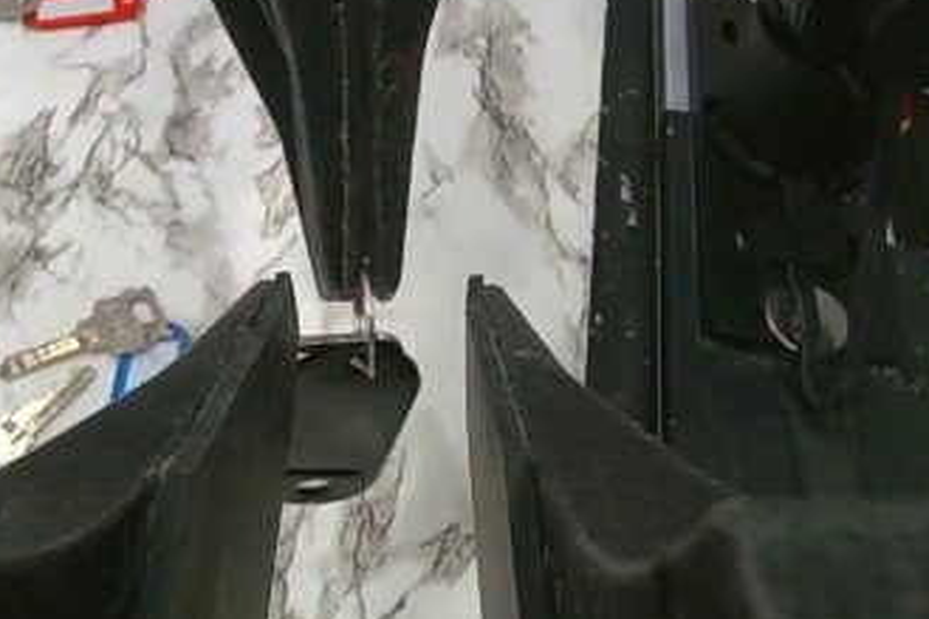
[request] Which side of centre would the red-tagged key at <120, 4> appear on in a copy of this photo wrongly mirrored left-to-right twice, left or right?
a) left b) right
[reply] a
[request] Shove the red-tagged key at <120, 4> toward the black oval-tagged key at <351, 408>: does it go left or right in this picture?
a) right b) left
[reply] a
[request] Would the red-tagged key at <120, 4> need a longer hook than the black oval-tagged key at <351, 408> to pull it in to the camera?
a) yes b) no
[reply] a
